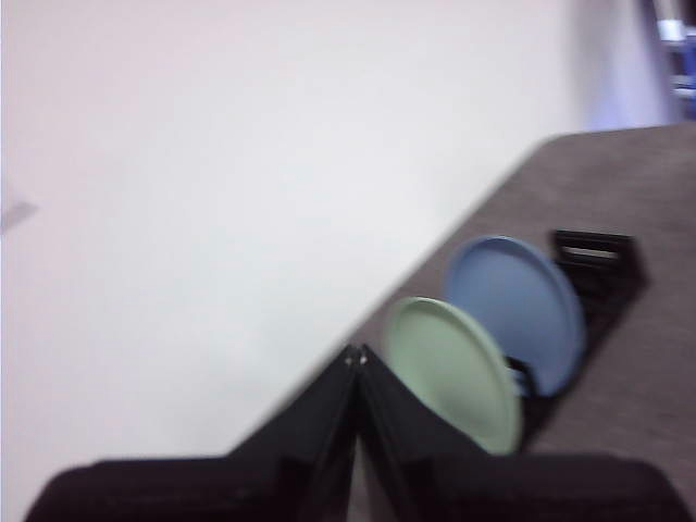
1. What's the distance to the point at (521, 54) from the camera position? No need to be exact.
1.11 meters
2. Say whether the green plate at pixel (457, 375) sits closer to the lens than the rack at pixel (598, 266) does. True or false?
true
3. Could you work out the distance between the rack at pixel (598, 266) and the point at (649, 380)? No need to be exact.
0.17 meters
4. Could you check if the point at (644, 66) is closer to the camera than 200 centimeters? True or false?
true
